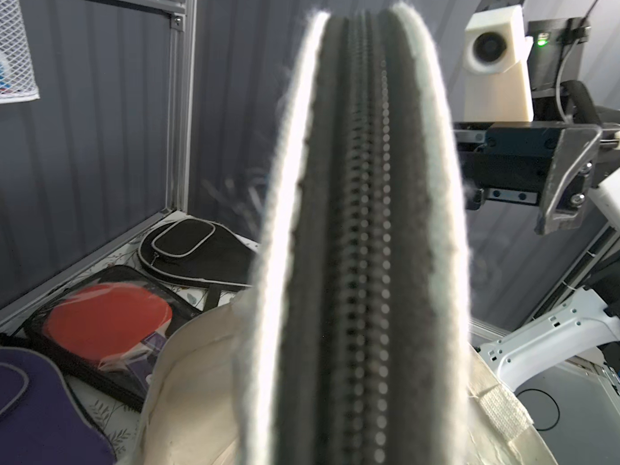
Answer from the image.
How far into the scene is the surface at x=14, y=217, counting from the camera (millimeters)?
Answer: 508 mm
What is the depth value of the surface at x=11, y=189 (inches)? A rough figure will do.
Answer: 19 in
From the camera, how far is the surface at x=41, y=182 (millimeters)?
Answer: 524 mm
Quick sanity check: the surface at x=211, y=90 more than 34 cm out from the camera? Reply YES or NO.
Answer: YES
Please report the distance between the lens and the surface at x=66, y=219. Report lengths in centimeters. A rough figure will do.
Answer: 59 cm
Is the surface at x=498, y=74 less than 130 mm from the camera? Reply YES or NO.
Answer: NO
